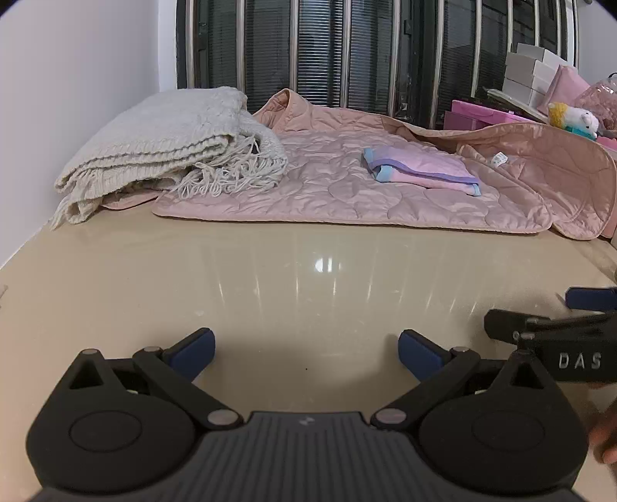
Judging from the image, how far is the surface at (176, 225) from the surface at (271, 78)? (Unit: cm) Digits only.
56.7
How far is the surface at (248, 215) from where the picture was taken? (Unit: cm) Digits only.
27.7
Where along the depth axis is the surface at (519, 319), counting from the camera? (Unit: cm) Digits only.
12.6
